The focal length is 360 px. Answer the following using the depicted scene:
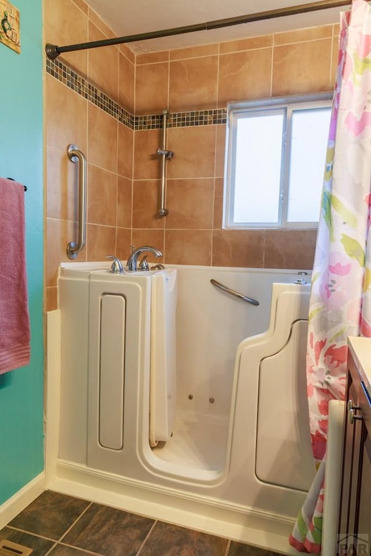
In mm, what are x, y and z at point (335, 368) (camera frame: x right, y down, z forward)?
(520, 313, 1231)

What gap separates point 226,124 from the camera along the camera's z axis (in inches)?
84.7

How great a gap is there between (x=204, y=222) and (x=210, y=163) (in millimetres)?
359

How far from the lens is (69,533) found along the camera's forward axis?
4.61 feet

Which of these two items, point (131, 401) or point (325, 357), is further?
point (131, 401)

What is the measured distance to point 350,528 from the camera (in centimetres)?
79

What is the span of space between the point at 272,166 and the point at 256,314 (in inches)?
36.4

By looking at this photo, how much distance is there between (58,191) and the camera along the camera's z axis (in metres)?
1.70

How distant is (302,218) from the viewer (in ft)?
7.10

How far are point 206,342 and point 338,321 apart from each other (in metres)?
1.13

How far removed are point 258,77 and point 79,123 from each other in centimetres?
107

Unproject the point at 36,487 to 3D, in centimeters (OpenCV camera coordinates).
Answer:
(-67, 95, 161)

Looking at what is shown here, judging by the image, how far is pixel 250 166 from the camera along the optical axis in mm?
2258

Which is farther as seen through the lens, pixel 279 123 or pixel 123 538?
pixel 279 123

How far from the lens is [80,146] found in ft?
6.02

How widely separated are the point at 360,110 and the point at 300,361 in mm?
897

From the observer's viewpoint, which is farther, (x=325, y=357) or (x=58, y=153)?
(x=58, y=153)

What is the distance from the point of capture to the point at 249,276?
6.97ft

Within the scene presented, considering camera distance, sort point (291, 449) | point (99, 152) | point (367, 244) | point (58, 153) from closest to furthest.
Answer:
point (367, 244)
point (291, 449)
point (58, 153)
point (99, 152)

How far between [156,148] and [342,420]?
6.17 ft

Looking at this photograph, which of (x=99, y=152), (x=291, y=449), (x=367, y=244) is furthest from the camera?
(x=99, y=152)

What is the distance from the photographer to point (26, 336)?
1.40m

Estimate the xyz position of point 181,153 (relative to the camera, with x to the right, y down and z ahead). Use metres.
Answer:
(-0.03, -0.79, 2.25)
